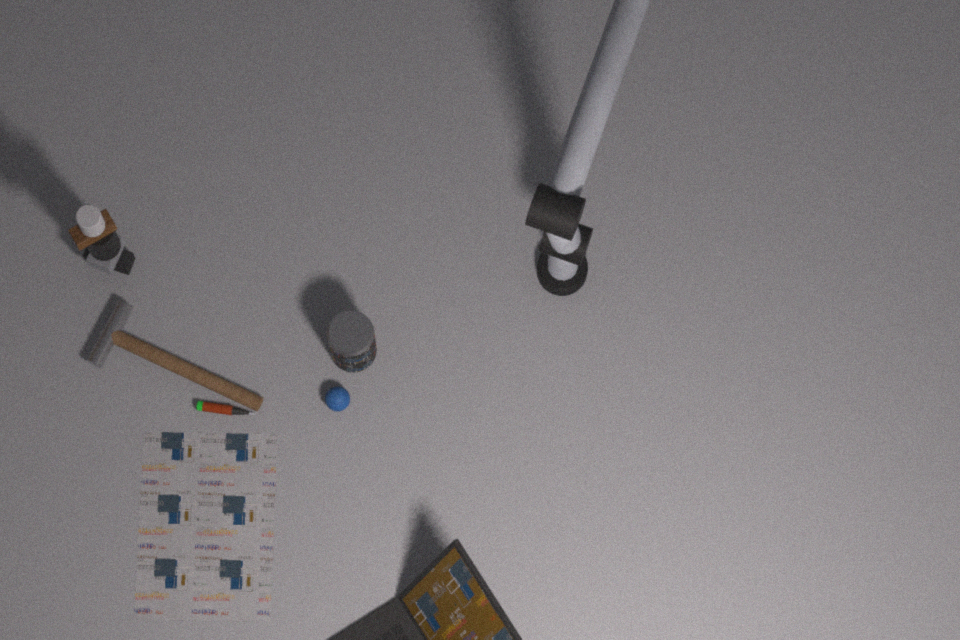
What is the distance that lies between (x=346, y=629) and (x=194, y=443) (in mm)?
383

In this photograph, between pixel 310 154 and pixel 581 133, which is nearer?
pixel 581 133

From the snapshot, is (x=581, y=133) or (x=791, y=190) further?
(x=791, y=190)

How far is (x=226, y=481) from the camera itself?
378.2 cm

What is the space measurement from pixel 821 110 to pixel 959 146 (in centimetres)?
23.1

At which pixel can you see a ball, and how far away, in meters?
(337,398), 3.778 meters

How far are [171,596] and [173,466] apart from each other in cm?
20.5

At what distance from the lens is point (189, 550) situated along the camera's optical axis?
12.309ft

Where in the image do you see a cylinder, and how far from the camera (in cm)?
[90, 220], 365.9 cm

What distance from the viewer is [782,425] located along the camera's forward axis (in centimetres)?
381.0

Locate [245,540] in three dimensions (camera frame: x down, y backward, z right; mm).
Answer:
(343, -3757, -365)

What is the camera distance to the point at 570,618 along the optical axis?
12.225ft

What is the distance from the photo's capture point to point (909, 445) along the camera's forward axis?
3.802m

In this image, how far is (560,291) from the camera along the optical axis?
383.7 centimetres

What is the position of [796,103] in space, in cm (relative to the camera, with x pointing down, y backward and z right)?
(-35.5, -395.6, 51.9)

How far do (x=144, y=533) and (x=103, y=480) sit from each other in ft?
0.354

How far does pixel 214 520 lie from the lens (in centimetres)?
376.5

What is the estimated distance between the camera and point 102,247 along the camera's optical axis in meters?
3.740
